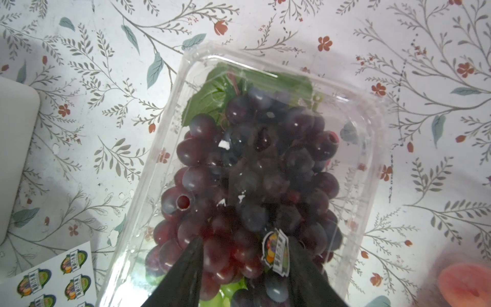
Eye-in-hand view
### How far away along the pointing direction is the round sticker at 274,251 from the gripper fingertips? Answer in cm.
0.5 cm

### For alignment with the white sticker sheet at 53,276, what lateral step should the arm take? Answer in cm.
left by 21.0 cm

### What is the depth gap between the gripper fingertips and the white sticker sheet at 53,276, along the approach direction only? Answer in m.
0.047 m

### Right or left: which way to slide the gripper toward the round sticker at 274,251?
right

